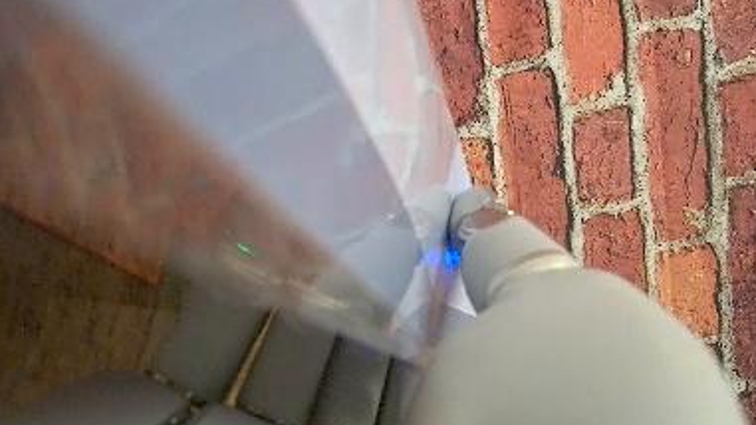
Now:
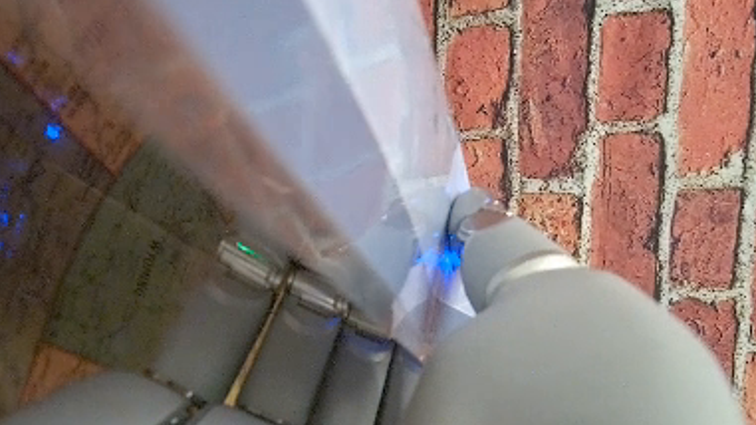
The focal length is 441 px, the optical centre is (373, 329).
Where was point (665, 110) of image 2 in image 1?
[550, 45]
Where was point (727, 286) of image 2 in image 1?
[629, 197]
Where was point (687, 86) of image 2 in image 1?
[565, 20]
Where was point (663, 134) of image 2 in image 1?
[552, 67]
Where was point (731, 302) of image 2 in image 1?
[635, 211]
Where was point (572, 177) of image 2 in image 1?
[478, 121]
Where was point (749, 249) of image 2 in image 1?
[642, 160]
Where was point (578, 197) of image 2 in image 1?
[487, 139]
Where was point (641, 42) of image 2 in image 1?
out of view
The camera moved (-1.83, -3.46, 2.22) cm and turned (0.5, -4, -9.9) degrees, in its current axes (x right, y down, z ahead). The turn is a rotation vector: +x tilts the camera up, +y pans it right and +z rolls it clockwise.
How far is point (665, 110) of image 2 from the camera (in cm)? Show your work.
Match in image 1: (550, 45)
Lens distortion: small, but non-square pixels can throw off triangulation
Depth ≈ 39.2 cm
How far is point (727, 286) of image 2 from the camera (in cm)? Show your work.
Match in image 1: (629, 197)
Lens distortion: small, but non-square pixels can throw off triangulation
Depth ≈ 39.8 cm
